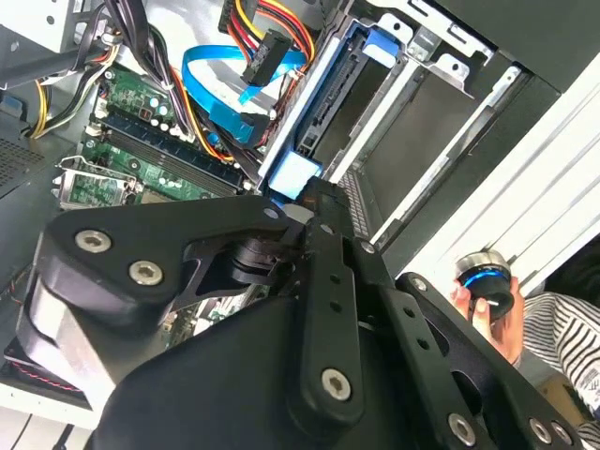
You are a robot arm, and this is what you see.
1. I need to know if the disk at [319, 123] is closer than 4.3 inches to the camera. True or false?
false
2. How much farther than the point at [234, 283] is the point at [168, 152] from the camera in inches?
around 8.9 inches
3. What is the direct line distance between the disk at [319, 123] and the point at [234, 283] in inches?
around 4.9 inches
